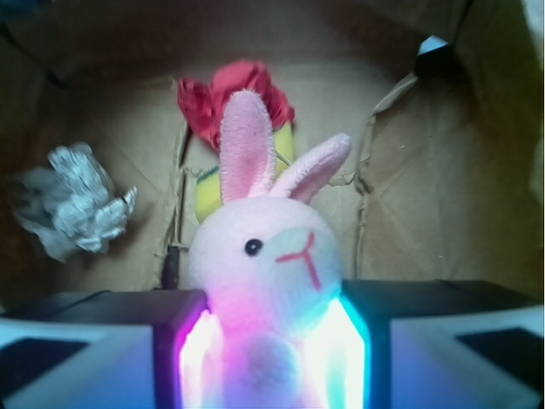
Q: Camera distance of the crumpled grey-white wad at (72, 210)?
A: In this image, the depth of the crumpled grey-white wad at (72, 210) is roughly 13.3 centimetres.
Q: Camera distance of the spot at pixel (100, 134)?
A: In this image, the depth of the spot at pixel (100, 134) is roughly 17.6 centimetres.
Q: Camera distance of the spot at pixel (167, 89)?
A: In this image, the depth of the spot at pixel (167, 89) is roughly 17.8 centimetres.
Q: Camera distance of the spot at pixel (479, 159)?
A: In this image, the depth of the spot at pixel (479, 159) is roughly 15.2 centimetres.
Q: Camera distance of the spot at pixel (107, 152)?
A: In this image, the depth of the spot at pixel (107, 152) is roughly 17.4 centimetres.
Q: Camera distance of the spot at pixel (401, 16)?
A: In this image, the depth of the spot at pixel (401, 16) is roughly 13.5 centimetres.
